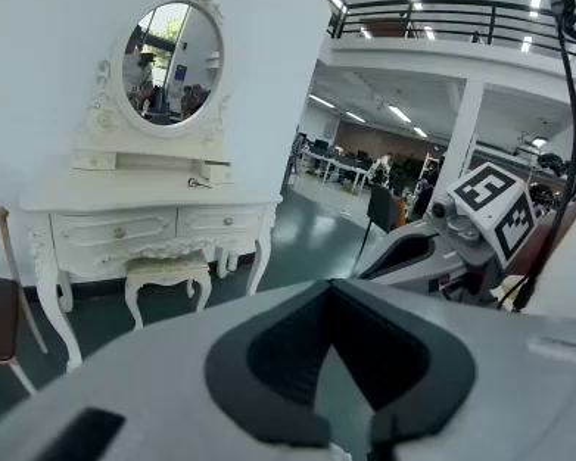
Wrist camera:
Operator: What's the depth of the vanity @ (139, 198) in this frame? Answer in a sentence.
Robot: Relative to the camera, the vanity @ (139, 198) sits at a depth of 0.699 m.
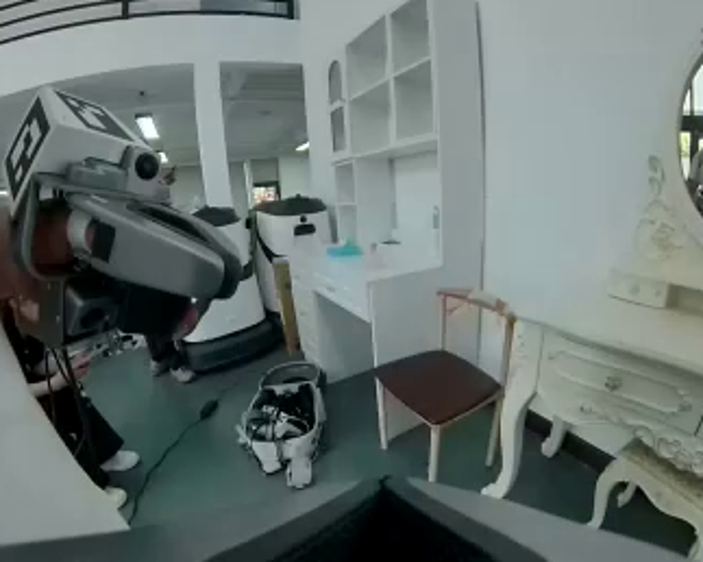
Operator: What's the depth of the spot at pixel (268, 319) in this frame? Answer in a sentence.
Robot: Relative to the camera, the spot at pixel (268, 319) sits at a depth of 2.434 m.
